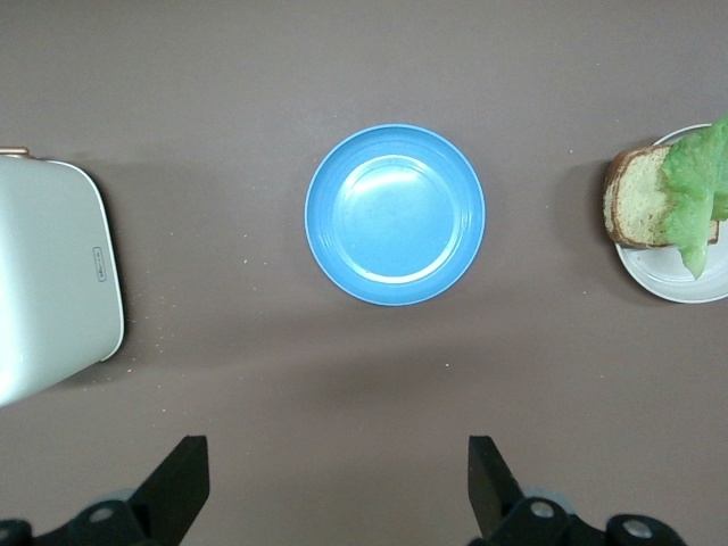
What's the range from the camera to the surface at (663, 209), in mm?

It's roughly 471 mm from the lens.

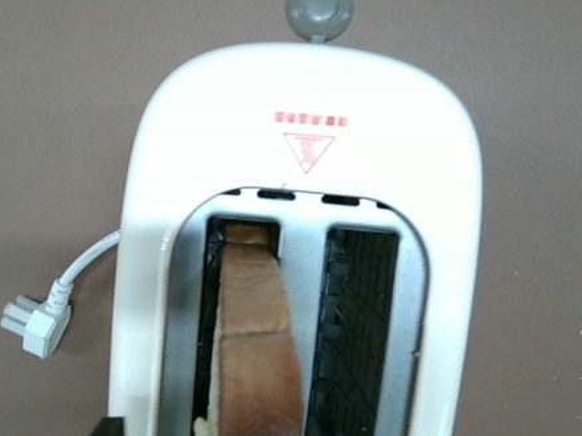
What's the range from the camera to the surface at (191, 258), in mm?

It's roughly 172 mm from the lens.

